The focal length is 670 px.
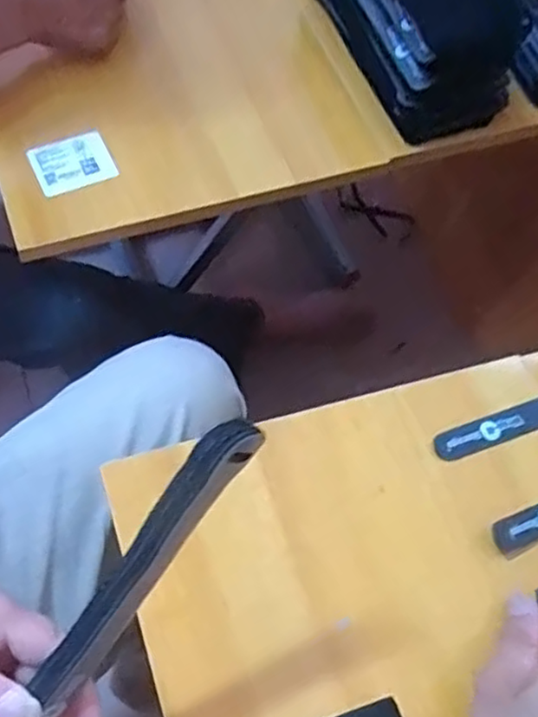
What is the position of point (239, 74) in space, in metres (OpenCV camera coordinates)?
(-0.033, -0.276, 0.697)

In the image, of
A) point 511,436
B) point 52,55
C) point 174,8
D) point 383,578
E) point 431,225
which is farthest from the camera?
point 431,225

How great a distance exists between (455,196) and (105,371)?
677 mm

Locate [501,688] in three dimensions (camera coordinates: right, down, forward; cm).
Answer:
(11.6, 16.9, 33.9)

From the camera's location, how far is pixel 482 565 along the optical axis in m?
0.41

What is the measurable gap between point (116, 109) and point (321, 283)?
1.512 feet

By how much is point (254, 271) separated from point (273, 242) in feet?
0.17

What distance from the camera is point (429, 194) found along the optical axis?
1.03 m

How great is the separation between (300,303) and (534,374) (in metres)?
0.58

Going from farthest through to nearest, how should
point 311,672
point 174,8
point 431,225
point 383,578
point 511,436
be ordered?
point 431,225
point 174,8
point 511,436
point 383,578
point 311,672

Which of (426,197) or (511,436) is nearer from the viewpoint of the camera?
(511,436)

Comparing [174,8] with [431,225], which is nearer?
[174,8]

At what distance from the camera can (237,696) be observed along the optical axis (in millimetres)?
354

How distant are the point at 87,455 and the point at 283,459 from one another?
0.13m

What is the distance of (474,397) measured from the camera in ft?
1.53

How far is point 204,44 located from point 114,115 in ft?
0.35

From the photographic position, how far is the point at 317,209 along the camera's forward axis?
0.98 m

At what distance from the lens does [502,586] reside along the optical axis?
0.41 metres

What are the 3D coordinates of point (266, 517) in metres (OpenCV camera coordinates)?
(-0.003, 0.100, 0.411)

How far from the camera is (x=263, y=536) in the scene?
1.330 feet

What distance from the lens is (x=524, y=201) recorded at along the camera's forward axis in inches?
36.53

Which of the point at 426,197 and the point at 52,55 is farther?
the point at 426,197

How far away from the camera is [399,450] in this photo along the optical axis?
444 millimetres
